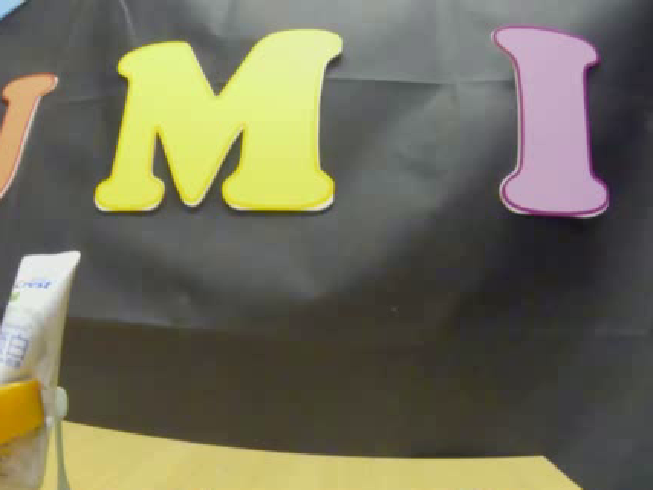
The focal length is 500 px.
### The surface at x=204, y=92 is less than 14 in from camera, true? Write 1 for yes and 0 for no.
0

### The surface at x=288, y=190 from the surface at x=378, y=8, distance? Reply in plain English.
Approximately 16.9 in.

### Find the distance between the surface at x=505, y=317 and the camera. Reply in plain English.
26.8 in.

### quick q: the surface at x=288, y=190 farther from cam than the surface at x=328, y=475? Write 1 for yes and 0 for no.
1

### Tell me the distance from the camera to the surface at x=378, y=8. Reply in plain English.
I'd say 31.3 in.

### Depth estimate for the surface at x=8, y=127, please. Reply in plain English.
Around 34.2 in.

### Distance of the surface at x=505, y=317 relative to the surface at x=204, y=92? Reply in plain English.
Estimated: 25.3 in.

